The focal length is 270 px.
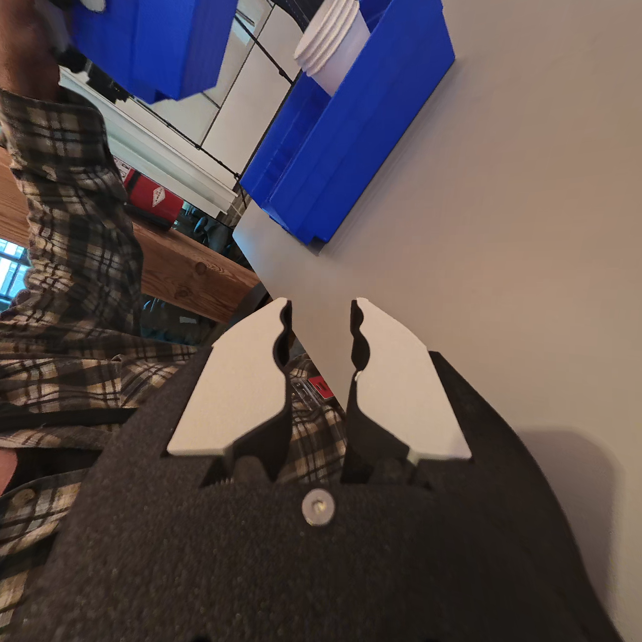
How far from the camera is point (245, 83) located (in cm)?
413.7

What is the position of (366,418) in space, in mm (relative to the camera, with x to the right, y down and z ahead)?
(12, 25, 70)

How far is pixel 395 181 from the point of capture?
12.72 inches

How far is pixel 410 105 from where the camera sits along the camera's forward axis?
32.8cm

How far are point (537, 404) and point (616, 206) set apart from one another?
0.128 m

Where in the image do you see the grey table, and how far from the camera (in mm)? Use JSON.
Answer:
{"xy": [504, 260], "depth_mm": 196}

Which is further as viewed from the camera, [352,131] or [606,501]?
[352,131]

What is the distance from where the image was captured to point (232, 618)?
0.123ft

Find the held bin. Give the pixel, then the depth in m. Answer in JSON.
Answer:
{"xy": [152, 45], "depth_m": 0.286}

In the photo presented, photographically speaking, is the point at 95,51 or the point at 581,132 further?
the point at 95,51

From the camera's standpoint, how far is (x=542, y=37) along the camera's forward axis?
0.803 feet

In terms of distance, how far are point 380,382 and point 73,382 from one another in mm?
357

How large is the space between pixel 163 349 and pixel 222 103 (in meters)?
5.213

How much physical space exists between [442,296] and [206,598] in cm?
22.5

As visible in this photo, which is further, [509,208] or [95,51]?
[95,51]

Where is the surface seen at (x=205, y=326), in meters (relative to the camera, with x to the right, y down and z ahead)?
(-1.302, 0.066, 3.036)

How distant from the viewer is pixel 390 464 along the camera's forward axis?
59mm

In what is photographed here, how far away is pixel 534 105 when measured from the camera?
225mm

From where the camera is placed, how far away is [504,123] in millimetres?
240

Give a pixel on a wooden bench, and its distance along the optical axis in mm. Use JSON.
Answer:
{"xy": [191, 274], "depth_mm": 812}
